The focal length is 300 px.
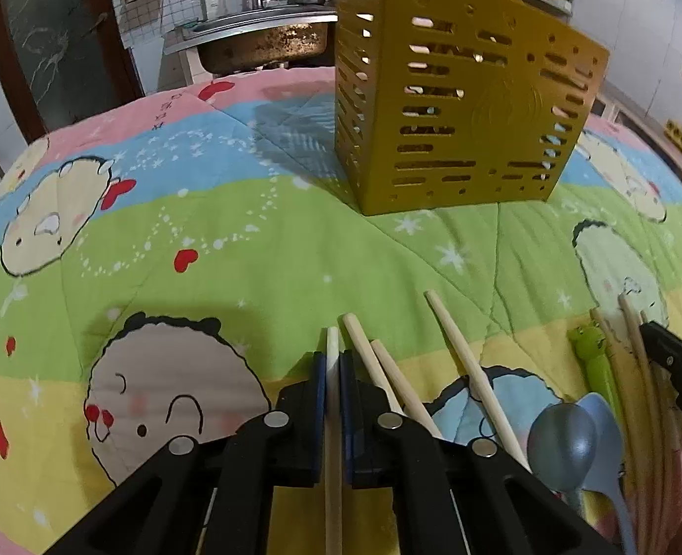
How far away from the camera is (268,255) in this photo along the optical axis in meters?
0.147

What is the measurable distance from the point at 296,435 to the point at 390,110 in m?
0.127

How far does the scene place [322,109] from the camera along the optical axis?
225mm

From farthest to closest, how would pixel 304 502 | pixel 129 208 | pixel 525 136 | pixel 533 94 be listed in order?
1. pixel 129 208
2. pixel 525 136
3. pixel 533 94
4. pixel 304 502

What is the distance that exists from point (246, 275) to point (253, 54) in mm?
934

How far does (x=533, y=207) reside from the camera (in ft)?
0.584

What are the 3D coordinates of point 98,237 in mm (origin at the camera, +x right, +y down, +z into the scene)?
(-158, -28, 152)

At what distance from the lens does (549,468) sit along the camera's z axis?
89 mm

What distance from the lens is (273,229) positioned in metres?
0.156

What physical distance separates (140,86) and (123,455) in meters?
1.490

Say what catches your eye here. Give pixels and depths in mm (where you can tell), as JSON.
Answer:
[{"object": "yellow slotted utensil holder", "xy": [460, 116], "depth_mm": 123}, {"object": "pale chopstick", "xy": [333, 466], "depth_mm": 96}, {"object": "cartoon-printed quilt", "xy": [233, 249], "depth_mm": 148}, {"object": "green frog-headed utensil", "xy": [596, 363]}]

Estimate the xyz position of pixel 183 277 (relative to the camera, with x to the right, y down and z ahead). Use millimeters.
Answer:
(-79, -1, 139)

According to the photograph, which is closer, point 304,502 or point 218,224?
point 304,502

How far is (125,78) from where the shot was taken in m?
0.865

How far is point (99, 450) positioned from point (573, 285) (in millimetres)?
262

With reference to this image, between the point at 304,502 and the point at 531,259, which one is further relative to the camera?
the point at 531,259

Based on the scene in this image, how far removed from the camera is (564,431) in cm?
9.3

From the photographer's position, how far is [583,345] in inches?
4.58
